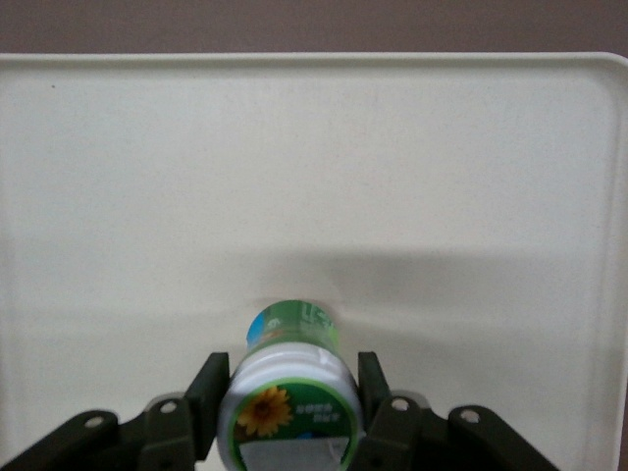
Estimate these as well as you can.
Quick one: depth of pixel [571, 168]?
roughly 21.5 centimeters
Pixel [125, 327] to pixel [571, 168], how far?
roughly 28.1 centimeters
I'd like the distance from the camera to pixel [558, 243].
roughly 22.1 centimeters
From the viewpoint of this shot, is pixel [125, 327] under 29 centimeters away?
yes
